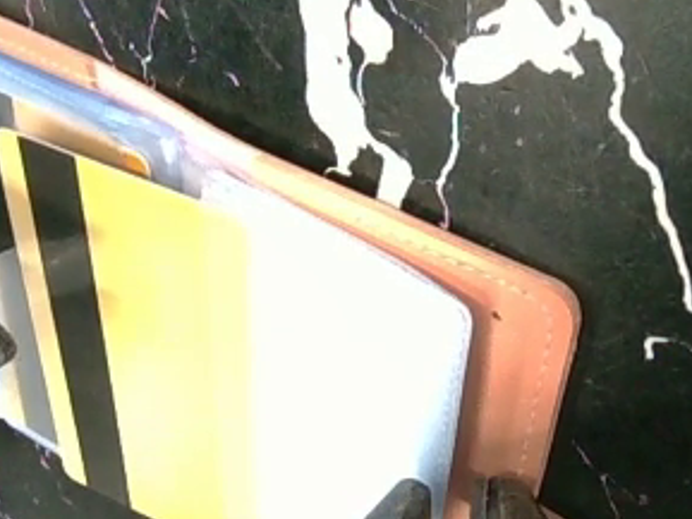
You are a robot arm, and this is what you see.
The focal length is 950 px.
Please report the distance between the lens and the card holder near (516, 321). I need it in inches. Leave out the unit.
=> 5.2
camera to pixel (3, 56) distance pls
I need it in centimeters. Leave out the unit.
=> 19.2
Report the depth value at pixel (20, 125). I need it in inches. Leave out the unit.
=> 7.4
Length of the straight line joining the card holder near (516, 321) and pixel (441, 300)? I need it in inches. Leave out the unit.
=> 0.5
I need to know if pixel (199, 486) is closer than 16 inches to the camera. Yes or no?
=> Yes.
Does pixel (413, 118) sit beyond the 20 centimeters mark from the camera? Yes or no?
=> No.
